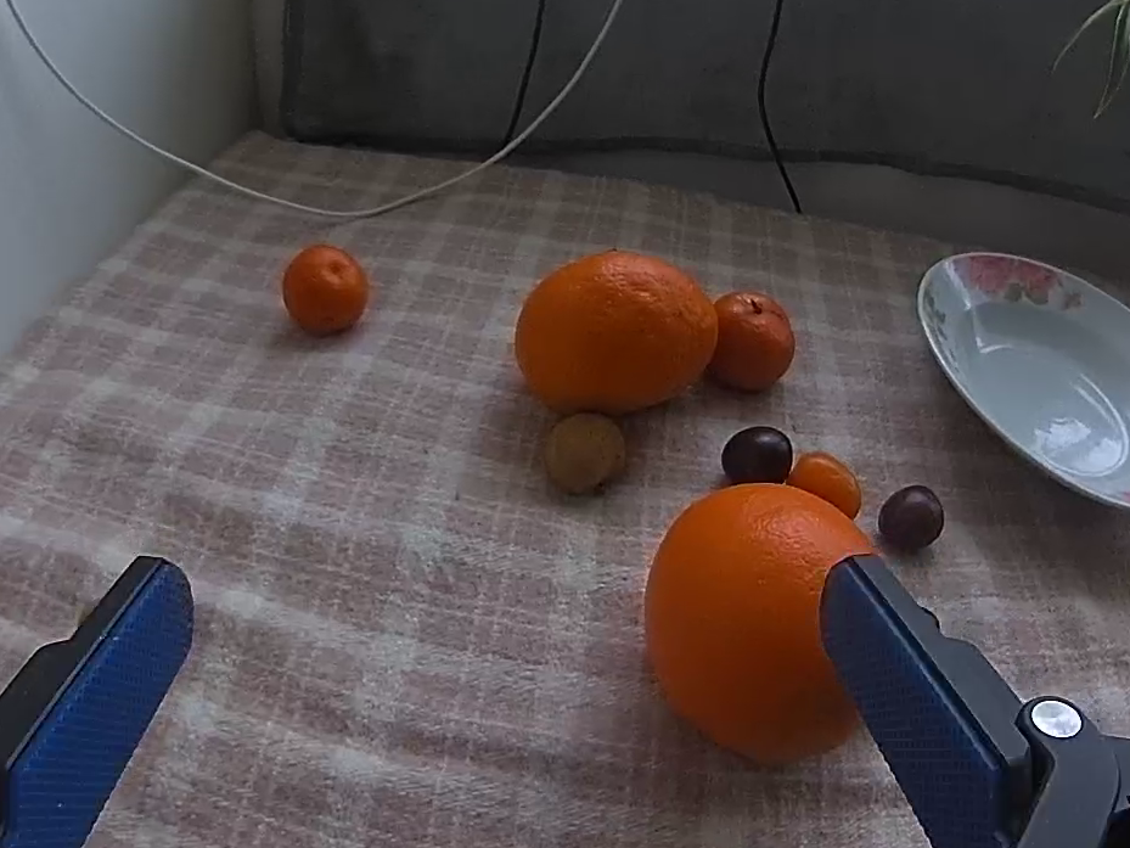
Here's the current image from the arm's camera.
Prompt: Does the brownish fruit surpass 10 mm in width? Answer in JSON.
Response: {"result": true}

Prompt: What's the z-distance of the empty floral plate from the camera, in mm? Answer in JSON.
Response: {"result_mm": 323}

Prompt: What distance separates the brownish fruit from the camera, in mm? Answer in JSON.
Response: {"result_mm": 247}

